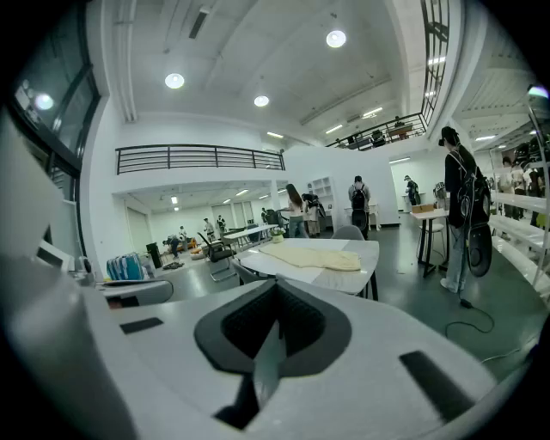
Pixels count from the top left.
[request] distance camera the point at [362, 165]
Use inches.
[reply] 136.9 in
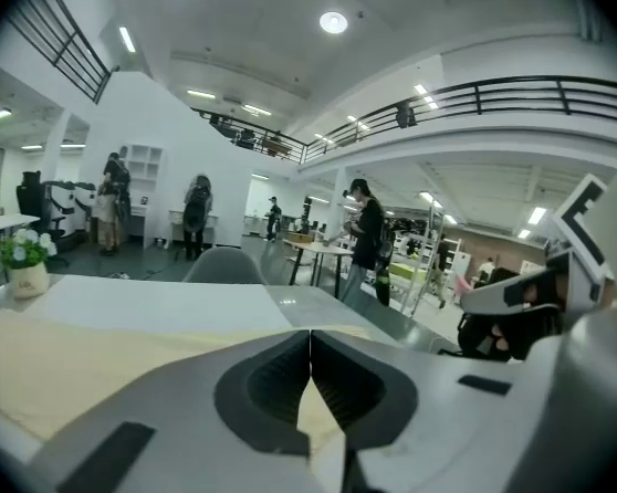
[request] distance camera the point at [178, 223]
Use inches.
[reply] 105.0 in
